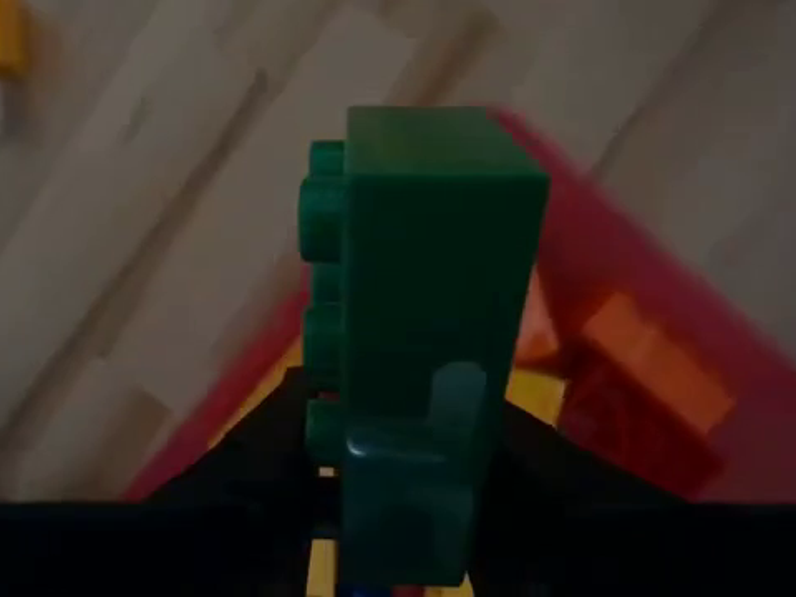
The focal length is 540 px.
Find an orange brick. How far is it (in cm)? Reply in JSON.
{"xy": [652, 359], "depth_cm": 20.3}
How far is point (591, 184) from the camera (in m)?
0.24
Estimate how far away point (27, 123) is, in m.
0.25
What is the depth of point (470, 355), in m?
0.06
